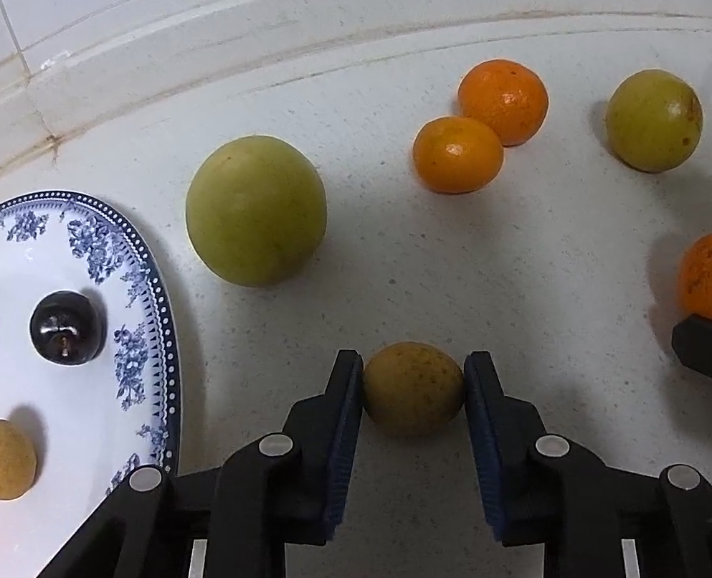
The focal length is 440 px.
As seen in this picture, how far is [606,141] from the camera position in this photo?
18.5cm

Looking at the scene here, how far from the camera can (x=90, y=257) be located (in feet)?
0.505

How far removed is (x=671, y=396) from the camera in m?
0.117

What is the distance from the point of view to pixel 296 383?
134 mm

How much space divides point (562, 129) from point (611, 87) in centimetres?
6.9

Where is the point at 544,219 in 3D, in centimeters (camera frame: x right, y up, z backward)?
(7.4, 2.7, -16.1)

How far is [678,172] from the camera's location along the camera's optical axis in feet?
0.565

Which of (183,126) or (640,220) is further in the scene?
(183,126)

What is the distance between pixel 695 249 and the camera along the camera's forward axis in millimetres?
118

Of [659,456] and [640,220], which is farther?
[640,220]

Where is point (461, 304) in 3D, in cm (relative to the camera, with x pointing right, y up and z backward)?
(3.5, -0.5, -14.4)

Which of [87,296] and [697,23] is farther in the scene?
[697,23]

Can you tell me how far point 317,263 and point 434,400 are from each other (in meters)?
0.071

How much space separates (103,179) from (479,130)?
181 mm

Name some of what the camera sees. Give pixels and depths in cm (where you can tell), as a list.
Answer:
- small tan fruit (1, 459)
- small brownish-yellow fruit (413, 391): 10.5 cm
- blue-and-white plate (146, 282): 14.2 cm
- raised counter ledge (347, 2): 22.1 cm

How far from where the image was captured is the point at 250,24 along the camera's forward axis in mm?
213

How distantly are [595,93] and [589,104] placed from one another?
0.052 ft

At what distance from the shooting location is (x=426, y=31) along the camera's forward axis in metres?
0.249
